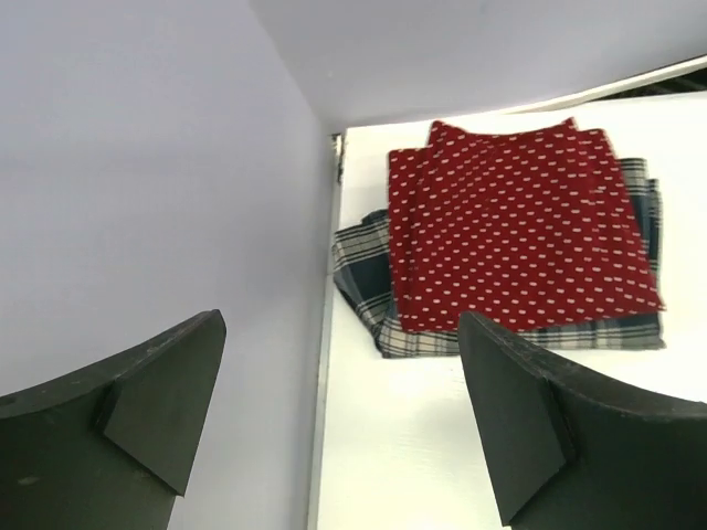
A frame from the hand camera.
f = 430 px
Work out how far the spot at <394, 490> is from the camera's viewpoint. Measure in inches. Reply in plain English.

From where the picture was taken, the spot at <394, 490> is about 17.3 inches away.

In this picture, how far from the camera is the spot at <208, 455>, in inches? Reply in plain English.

The camera is separated from the spot at <208, 455> by 12.8 inches.

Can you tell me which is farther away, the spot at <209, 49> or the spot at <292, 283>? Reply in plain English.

Seen from the camera, of the spot at <209, 49> and the spot at <292, 283> the further one is the spot at <292, 283>.

